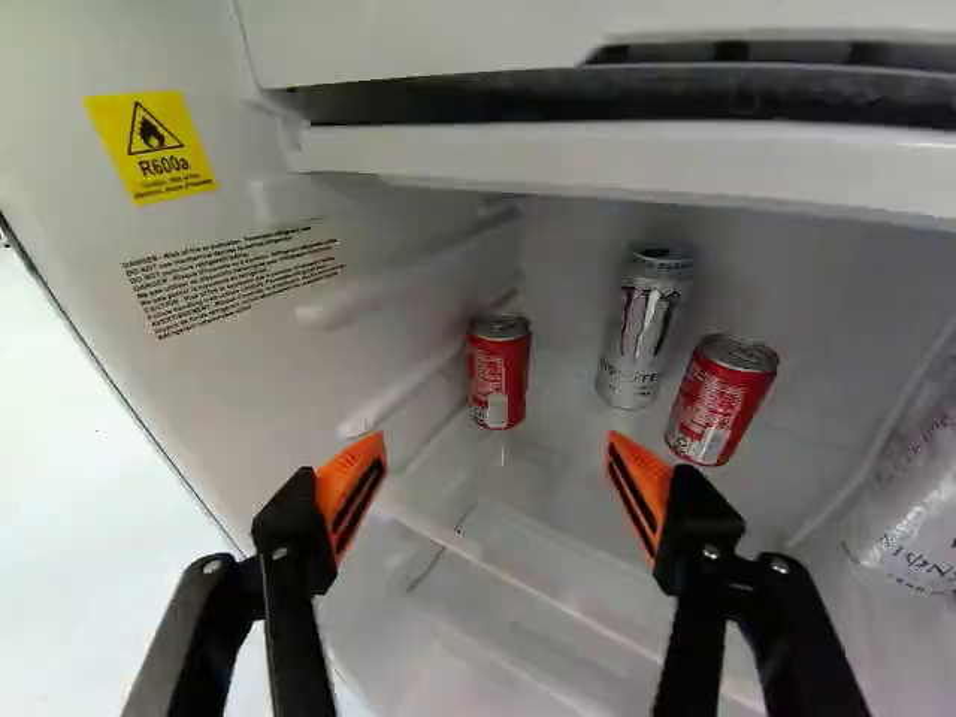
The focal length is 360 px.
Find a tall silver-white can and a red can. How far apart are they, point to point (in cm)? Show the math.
Tall silver-white can: at (646, 327), depth ≈ 31.0 cm
Red can: at (501, 372), depth ≈ 30.5 cm
Offset across the image ≈ 13.2 cm
Depth offset = 31.0 − 30.5 = 0.5 cm
Total distance = √(offset across the image² + depth offset²) = √(13.2² + 0.5²) = 13.2 cm
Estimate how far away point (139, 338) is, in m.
0.132
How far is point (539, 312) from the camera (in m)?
0.428
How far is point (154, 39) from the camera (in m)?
0.110
